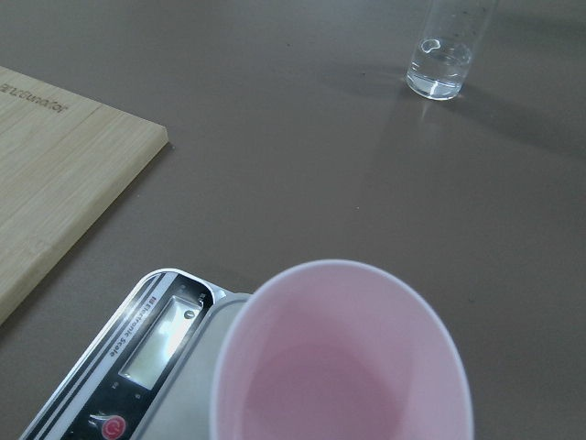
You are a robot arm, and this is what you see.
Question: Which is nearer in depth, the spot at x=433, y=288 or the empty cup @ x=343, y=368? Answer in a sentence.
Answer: Comparing the spot at x=433, y=288 with the empty cup @ x=343, y=368, the nearer to the camera is the empty cup @ x=343, y=368.

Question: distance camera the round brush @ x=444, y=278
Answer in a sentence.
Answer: I can't spot any round brush.

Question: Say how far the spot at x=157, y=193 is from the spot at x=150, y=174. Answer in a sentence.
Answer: The distance from the spot at x=157, y=193 to the spot at x=150, y=174 is 2.2 cm.

